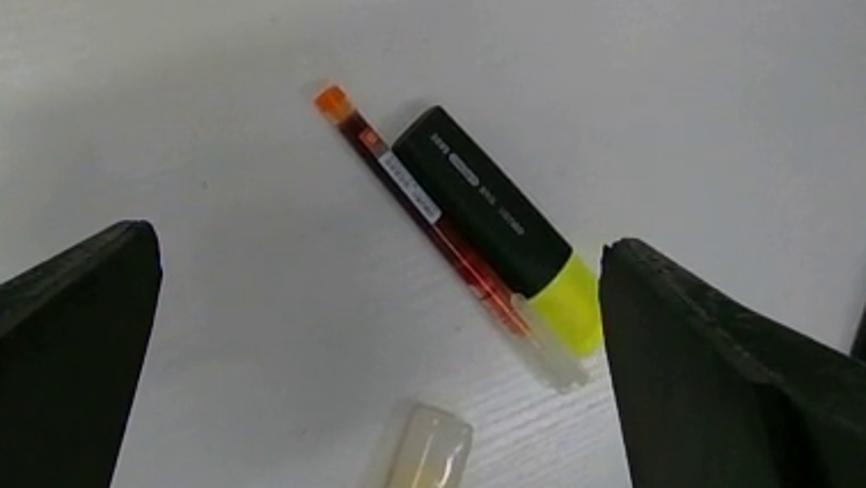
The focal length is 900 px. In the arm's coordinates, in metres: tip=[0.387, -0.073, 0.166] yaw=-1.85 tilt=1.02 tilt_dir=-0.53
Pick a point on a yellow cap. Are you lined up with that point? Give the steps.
Yellow cap: pixel (564, 303)
Where the gripper would land, going straight down: (214, 240)
Gap right in the picture: about 0.123 m
Gap up in the picture: about -0.022 m
Picture right, in the arm's axes = (cos(yaw), sin(yaw)) = (cos(-1.85), sin(-1.85)) = (-0.276, -0.961)
Picture up, in the arm's axes = (-sin(yaw), cos(yaw)) = (0.961, -0.276)
Move = gap right * picture right + gap up * picture up = 0.123 * (-0.276, -0.961) + (-0.022) * (0.961, -0.276) = (-0.055, -0.112) m
Goal = tip + move = (0.387, -0.073) + (-0.055, -0.112) = (0.332, -0.185) m
Distance to move = sqrt((-0.055)^2 + (-0.112)^2) = 0.125 m
Lined up (within 0.02 m)? 0.125 >= 0.02, so no
